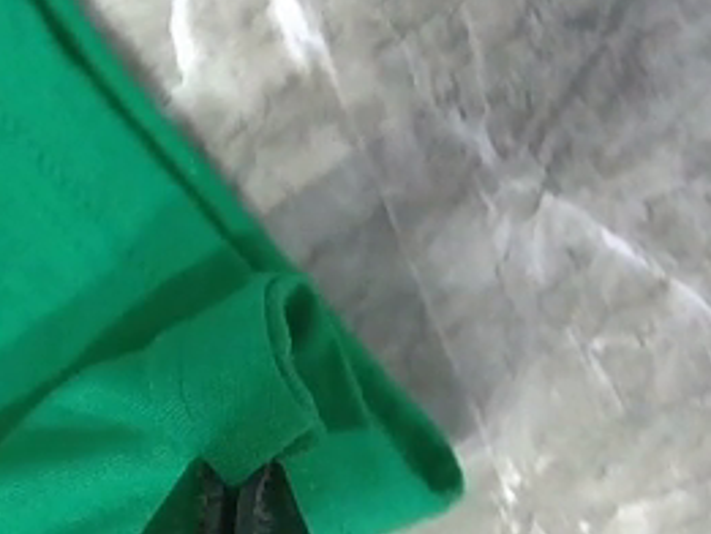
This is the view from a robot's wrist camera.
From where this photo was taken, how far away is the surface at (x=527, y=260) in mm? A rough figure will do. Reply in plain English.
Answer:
The depth is 171 millimeters.
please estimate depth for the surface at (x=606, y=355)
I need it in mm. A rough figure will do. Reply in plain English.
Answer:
Maybe 180 millimeters.
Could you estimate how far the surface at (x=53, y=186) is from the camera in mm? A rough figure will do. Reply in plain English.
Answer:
The depth is 159 millimeters.
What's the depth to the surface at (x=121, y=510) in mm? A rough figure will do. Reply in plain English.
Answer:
167 millimeters or so.
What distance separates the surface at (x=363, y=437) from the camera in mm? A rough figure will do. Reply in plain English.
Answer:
That's 174 millimeters.
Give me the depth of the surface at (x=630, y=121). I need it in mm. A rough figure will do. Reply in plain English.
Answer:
I'd say 161 millimeters.
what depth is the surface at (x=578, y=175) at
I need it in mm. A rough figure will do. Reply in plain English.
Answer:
165 millimeters from the camera.
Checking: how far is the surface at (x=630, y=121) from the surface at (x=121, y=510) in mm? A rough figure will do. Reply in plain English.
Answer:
roughly 98 millimeters
